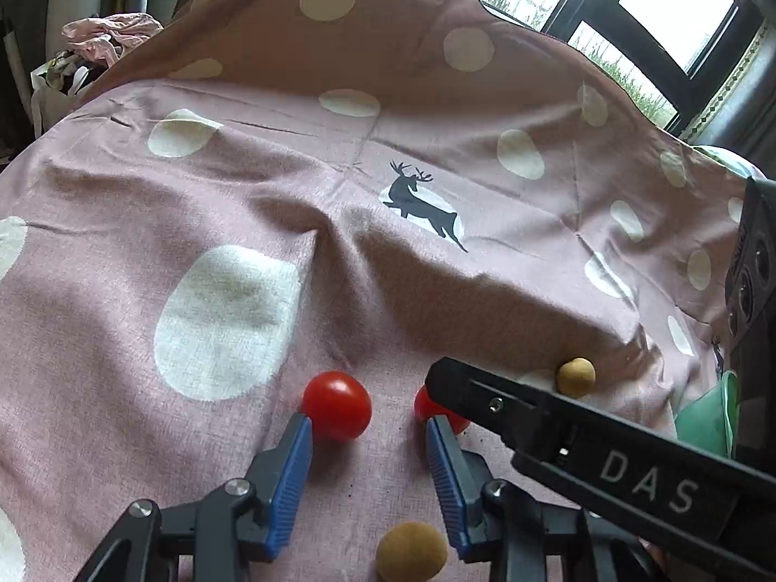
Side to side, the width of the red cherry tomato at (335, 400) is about 27 mm.
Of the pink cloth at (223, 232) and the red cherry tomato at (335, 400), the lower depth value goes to the red cherry tomato.
